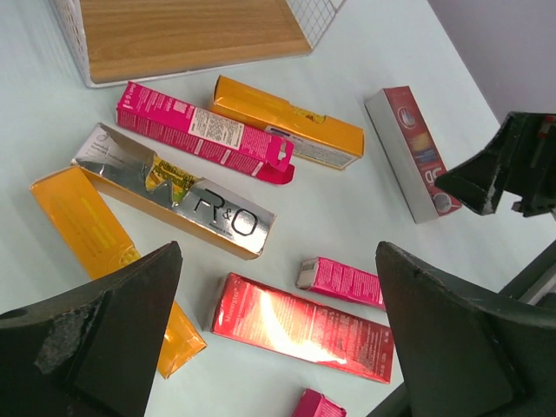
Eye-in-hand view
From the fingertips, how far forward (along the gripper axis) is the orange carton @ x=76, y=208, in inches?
3.6

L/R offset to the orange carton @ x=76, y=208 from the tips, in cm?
left by 16.2

